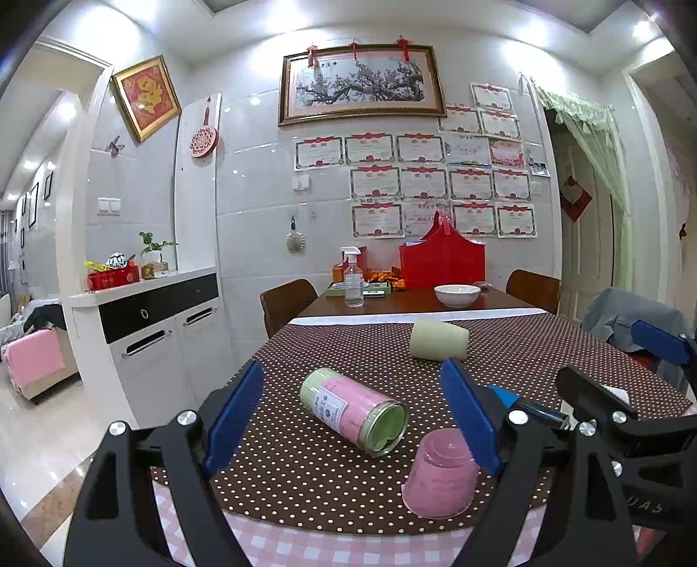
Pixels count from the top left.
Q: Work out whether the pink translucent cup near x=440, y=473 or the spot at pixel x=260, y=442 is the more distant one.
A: That would be the spot at pixel x=260, y=442.
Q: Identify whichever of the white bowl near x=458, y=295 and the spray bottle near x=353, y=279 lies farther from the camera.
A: The spray bottle lies farther out.
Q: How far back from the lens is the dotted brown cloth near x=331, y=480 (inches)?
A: That's 9.0 inches.
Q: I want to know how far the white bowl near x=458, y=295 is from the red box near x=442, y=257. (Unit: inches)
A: Roughly 15.9 inches.
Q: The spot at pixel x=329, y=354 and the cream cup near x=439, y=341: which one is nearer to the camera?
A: The cream cup near x=439, y=341 is closer.
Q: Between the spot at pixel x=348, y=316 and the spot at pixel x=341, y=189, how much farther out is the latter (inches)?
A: 22.4 inches farther.
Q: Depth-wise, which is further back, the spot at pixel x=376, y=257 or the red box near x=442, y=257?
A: The spot at pixel x=376, y=257 is deeper.
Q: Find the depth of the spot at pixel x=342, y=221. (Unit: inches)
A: Approximately 55.9 inches.
